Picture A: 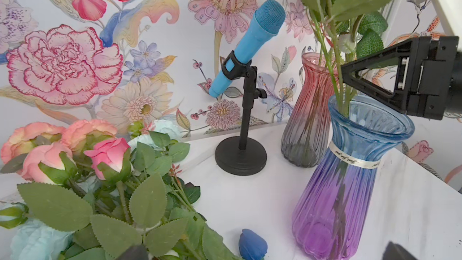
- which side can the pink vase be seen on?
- Right
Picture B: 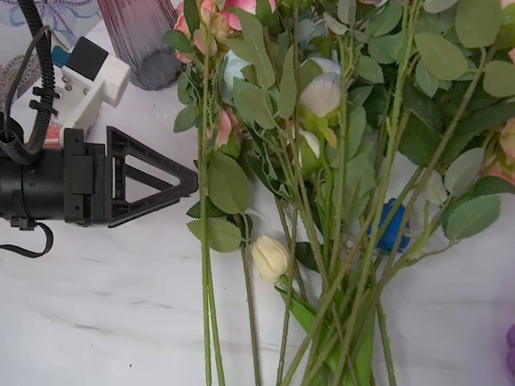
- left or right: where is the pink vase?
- Left
